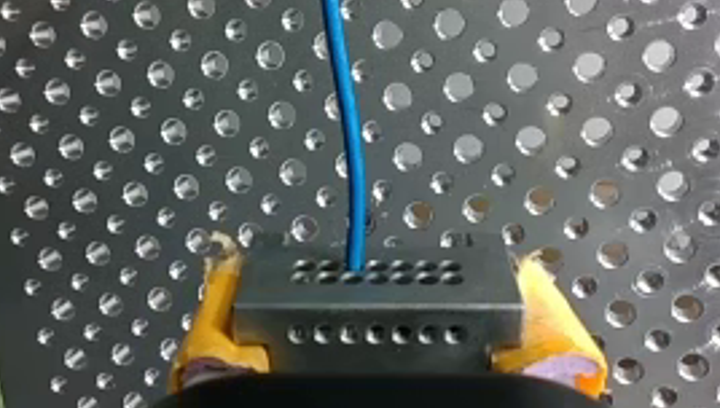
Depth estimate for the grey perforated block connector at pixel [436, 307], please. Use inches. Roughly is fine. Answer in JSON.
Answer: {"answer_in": 4}
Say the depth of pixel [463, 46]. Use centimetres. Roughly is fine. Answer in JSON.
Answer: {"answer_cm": 25}
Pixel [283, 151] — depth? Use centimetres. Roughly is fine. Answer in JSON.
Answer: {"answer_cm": 27}
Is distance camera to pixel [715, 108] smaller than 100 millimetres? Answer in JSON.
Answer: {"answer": false}
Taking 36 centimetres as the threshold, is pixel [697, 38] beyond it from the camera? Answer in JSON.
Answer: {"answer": false}
